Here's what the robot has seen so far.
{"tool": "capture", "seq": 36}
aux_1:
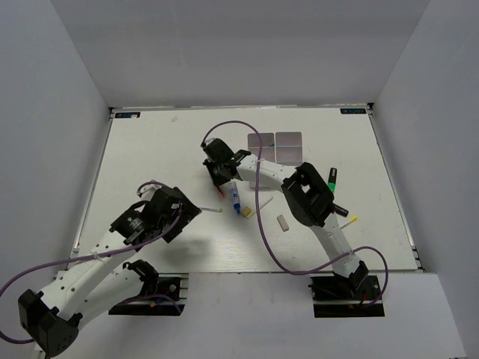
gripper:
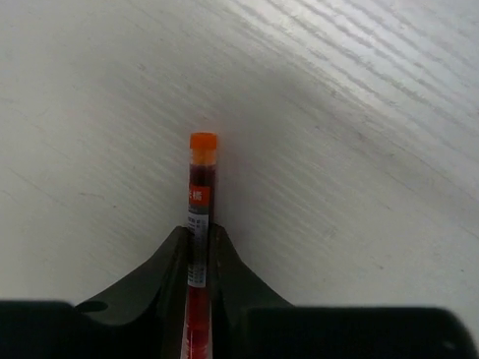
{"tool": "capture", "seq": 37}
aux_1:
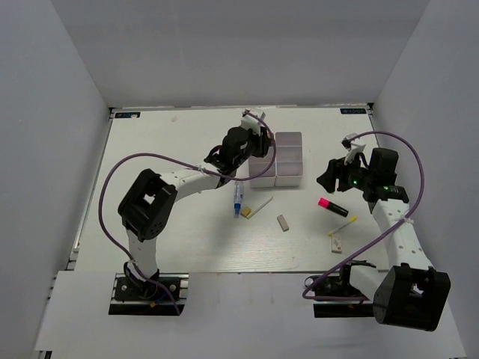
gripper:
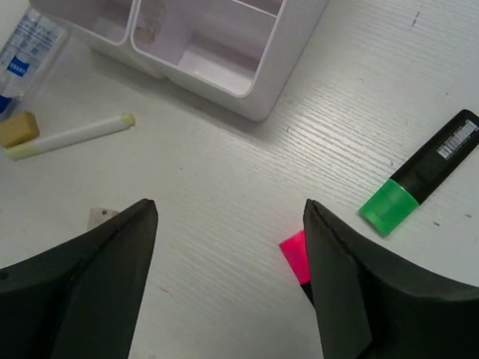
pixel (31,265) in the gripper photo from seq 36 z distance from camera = 6 inches
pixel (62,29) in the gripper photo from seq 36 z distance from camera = 5 inches
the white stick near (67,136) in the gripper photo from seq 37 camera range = 13 inches
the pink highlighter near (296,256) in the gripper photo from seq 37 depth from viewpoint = 11 inches
